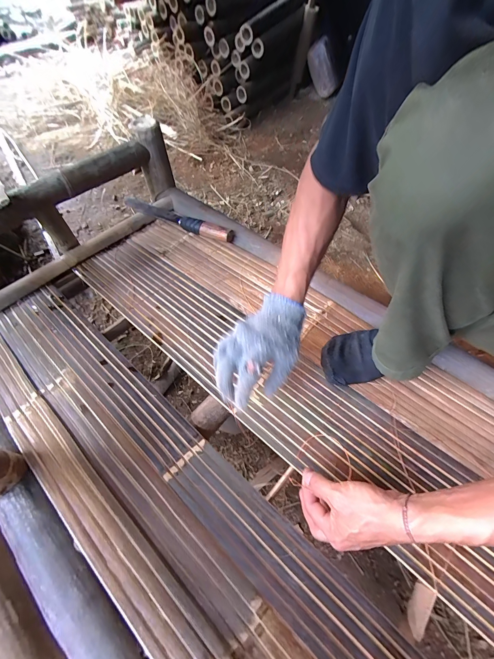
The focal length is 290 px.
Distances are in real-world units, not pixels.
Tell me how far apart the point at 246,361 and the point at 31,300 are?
1.743ft

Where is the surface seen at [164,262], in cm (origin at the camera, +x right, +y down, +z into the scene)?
(-19.2, -15.5, 66.3)

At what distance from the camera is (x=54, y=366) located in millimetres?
510

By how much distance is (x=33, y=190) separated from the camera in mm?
582

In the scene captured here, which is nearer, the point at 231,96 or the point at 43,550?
the point at 43,550

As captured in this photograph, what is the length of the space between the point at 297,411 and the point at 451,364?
299mm

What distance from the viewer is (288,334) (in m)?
0.39

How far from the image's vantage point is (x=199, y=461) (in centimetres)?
41.4

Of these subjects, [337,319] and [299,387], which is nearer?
[299,387]

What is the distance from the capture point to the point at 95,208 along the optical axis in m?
1.30

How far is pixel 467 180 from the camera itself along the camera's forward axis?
6.24 inches

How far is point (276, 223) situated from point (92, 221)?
80.0cm

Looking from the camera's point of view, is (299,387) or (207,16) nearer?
(299,387)

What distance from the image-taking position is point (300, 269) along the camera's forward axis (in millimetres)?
404

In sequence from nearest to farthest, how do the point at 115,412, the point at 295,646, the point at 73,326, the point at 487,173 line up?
the point at 487,173, the point at 295,646, the point at 115,412, the point at 73,326

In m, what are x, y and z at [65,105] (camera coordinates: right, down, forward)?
(-1.072, -1.322, 1.691)

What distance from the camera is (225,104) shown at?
165.5 centimetres

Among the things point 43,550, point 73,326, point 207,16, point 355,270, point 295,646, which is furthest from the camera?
point 207,16

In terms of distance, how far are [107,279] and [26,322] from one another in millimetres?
175

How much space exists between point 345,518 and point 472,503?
0.12 metres

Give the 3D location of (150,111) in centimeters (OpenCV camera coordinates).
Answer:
(-53.2, -120.5, 158.2)

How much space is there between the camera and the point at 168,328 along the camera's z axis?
552 millimetres

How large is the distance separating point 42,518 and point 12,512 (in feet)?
0.14
